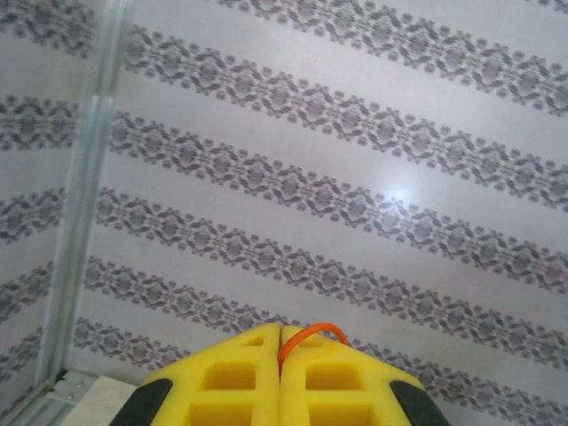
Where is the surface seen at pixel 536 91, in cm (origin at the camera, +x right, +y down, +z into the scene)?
(39.7, -19.1, 53.0)

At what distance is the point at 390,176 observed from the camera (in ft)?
1.883

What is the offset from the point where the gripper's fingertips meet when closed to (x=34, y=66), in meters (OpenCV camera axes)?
(-0.298, -0.217, 0.327)

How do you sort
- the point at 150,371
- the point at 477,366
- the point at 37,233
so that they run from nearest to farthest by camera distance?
the point at 37,233
the point at 477,366
the point at 150,371

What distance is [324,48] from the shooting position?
53.4 cm

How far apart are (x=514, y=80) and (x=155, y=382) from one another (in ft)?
2.128

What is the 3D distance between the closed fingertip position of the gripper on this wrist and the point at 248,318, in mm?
581

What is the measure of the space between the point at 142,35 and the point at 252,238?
370 mm

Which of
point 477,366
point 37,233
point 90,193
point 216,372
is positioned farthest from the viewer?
point 477,366

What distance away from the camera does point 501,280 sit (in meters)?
0.602

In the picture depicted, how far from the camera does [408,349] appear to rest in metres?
0.645

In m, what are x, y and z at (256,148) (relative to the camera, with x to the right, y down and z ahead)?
(-0.035, -0.111, 0.576)

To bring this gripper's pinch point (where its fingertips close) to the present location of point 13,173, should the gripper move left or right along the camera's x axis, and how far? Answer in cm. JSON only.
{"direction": "left", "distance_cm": 34.0}

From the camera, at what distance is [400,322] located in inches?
24.95

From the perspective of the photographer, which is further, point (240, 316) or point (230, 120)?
point (240, 316)

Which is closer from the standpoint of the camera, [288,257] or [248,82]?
[248,82]

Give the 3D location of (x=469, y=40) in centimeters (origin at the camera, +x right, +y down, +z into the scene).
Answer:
(28.9, -26.5, 52.0)

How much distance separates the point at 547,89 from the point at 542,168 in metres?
0.121

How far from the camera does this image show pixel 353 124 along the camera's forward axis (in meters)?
0.558

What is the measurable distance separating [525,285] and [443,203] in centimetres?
21.2

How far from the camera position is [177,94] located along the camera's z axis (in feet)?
1.841

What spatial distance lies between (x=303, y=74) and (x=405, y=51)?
0.157 m

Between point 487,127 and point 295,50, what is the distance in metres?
0.327

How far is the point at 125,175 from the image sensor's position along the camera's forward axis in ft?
1.963

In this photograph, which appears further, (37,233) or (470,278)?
(470,278)

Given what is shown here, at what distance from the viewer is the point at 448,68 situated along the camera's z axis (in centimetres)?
53.1

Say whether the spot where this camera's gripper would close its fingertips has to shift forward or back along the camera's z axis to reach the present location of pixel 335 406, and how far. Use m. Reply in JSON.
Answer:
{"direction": "back", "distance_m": 0.033}
